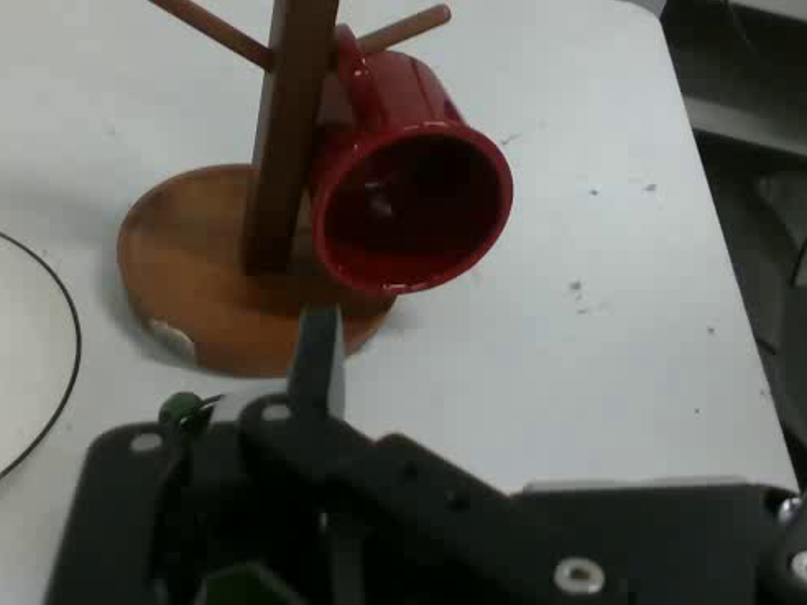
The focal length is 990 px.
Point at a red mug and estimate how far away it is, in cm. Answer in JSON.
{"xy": [411, 186], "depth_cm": 54.5}
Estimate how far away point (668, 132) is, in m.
0.75
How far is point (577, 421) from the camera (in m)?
0.51
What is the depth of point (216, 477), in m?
0.13
